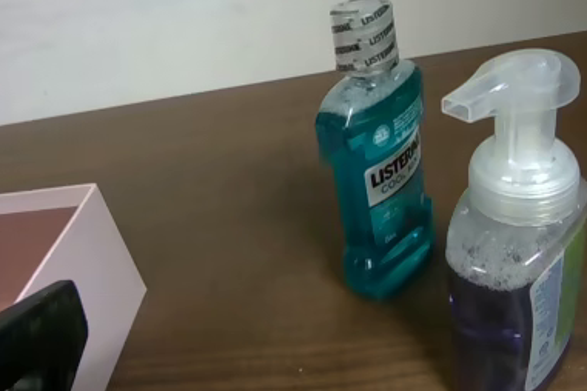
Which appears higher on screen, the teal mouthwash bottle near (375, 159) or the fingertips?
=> the teal mouthwash bottle near (375, 159)
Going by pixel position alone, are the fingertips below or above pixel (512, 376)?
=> above
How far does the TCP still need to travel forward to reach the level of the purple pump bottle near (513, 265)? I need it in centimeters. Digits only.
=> 7.8
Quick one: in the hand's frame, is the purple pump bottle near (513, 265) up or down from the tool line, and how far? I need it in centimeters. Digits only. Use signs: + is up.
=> -5.6
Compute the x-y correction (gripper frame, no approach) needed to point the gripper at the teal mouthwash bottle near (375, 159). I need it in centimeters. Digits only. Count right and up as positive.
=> (+2.6, -5.4)
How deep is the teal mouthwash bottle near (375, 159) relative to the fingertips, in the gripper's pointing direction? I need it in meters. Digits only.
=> 0.158
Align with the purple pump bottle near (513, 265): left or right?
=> right
